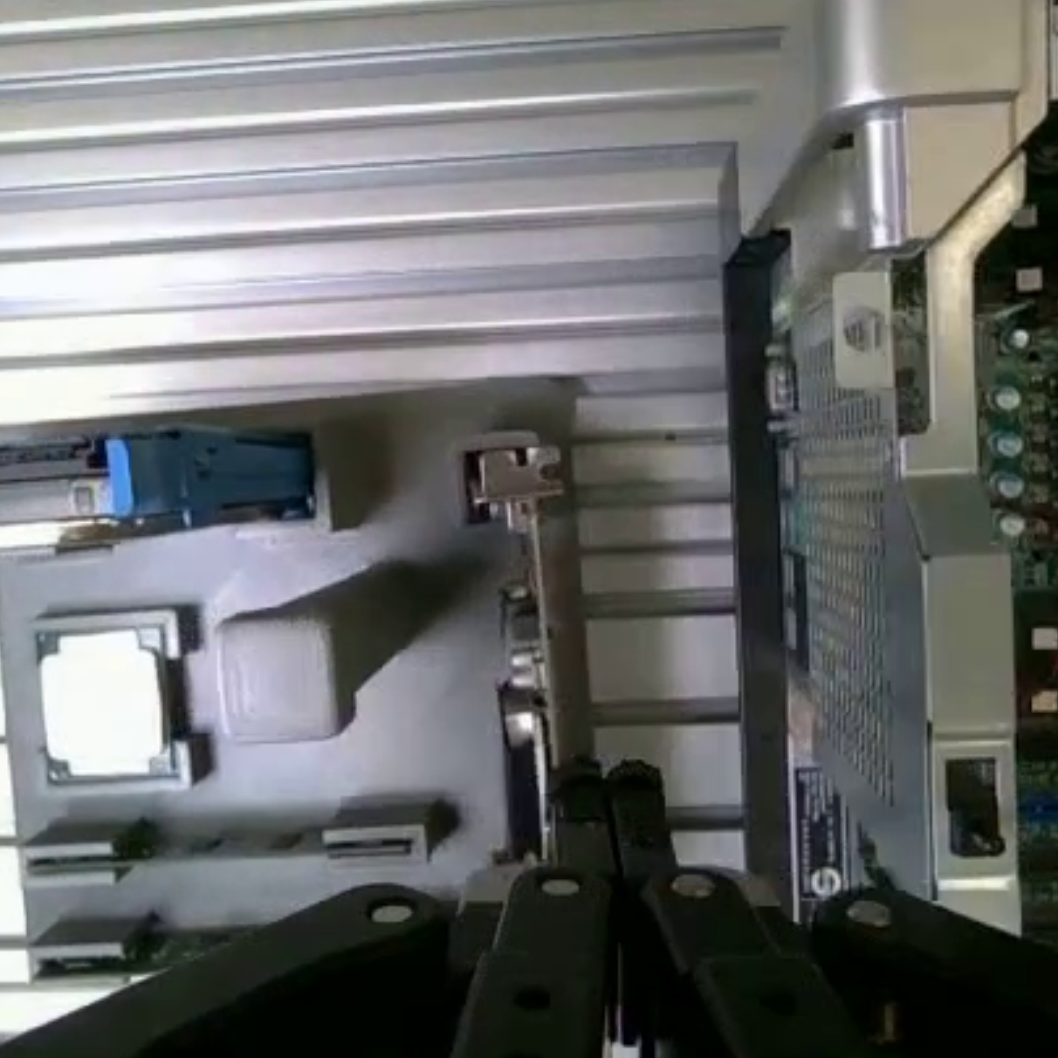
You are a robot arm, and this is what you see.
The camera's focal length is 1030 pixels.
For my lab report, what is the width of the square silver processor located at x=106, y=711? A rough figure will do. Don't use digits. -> forty-five millimetres
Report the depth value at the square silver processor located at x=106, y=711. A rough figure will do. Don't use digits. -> three hundred sixty-two millimetres
